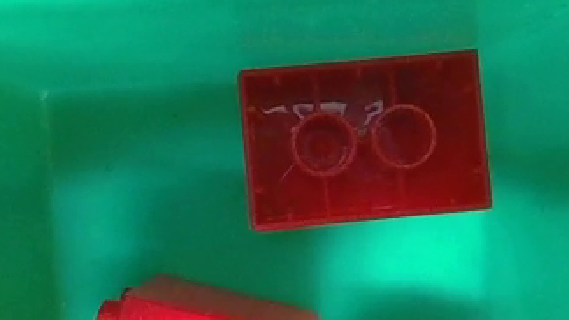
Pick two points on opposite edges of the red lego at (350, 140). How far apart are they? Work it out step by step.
Actual size ≈ 4.7 cm
Edge pixels: (246, 151), (484, 128)
Size in pixels = sqrt((484 - 246)^2 + (151 - 128)^2) = 239 px
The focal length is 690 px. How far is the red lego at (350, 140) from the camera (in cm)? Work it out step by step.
Distance from the camera = focal length * actual size / size in pixels = 690 * 4.7 / 239 = 13.6 cm
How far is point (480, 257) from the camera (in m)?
0.157
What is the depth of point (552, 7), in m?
0.101
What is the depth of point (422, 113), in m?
0.136
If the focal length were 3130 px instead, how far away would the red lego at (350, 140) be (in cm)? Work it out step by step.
Distance from the camera = focal length * actual size / size in pixels = 3130 * 4.7 / 239 = 61.6 cm
